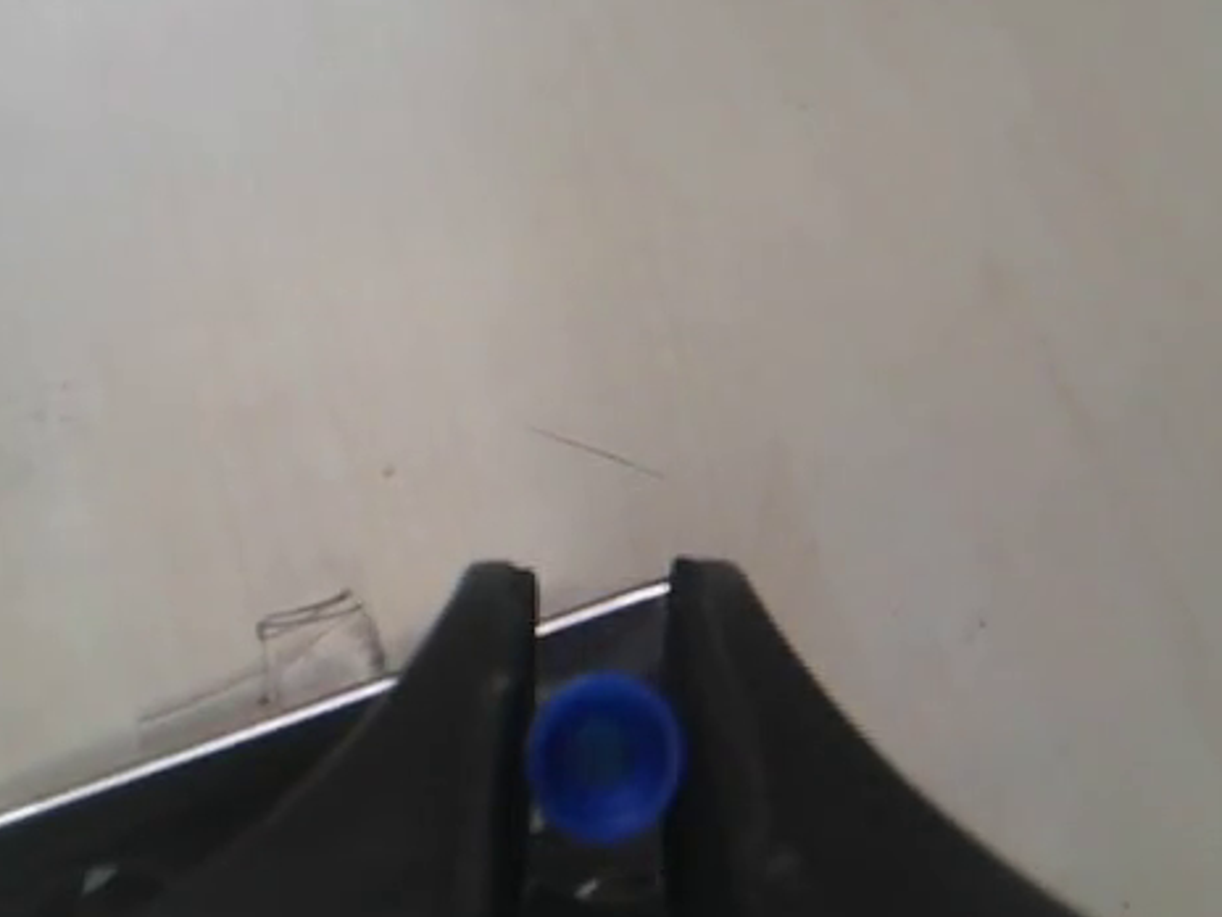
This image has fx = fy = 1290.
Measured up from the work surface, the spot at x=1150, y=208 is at 0 mm.
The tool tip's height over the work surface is 110 mm.
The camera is 233 mm above the work surface.
